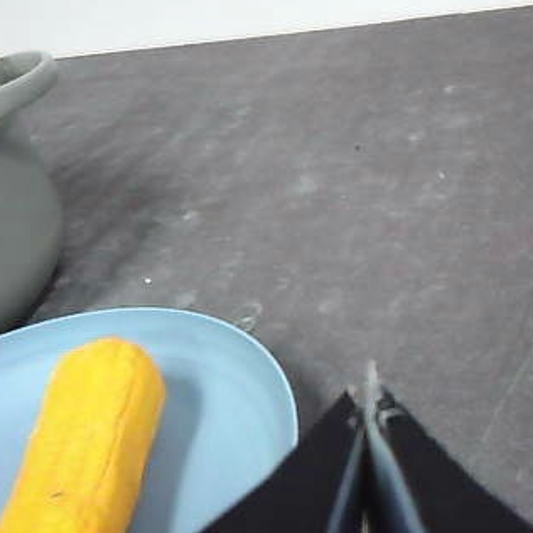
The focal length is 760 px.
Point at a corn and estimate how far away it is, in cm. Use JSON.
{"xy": [71, 503], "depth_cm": 23.8}
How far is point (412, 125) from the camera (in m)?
0.540
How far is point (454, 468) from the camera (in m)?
0.100
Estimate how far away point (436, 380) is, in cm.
31.5
